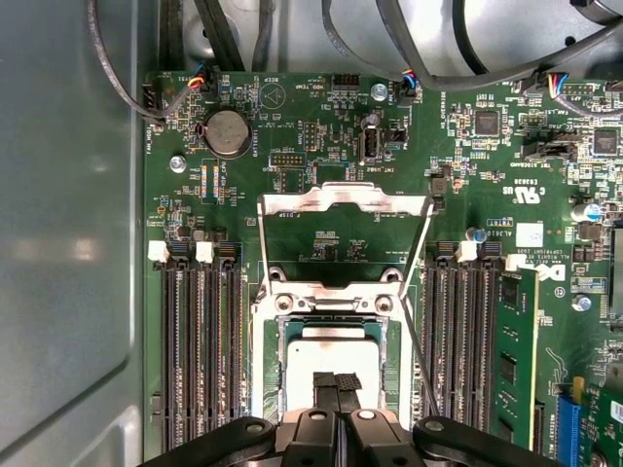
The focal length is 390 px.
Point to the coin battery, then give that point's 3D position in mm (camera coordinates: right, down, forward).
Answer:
[226,131], at (-39, -49, 176)

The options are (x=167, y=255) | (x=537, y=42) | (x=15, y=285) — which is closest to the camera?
(x=15, y=285)

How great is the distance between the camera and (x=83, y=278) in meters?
0.139

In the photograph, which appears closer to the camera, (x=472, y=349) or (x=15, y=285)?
(x=15, y=285)

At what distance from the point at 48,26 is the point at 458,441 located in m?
0.169

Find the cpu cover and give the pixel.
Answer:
(341, 199)

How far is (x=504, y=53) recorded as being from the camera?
19.6cm

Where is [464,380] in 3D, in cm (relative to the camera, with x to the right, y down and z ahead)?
(7.3, 6.8, 18.3)

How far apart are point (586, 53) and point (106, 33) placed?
22.6 cm

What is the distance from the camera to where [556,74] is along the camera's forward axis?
0.536 feet

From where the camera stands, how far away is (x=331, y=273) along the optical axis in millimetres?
183

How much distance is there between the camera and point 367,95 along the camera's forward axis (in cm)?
18.1

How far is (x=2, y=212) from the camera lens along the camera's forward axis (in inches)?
3.98

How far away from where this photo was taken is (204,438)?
96 mm

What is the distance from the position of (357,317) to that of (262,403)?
0.203 ft

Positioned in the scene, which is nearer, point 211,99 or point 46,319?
point 46,319

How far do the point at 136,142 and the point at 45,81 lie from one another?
6.0 centimetres

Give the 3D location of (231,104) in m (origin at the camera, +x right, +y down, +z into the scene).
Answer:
(-0.038, -0.063, 0.181)

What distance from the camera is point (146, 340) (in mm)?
182
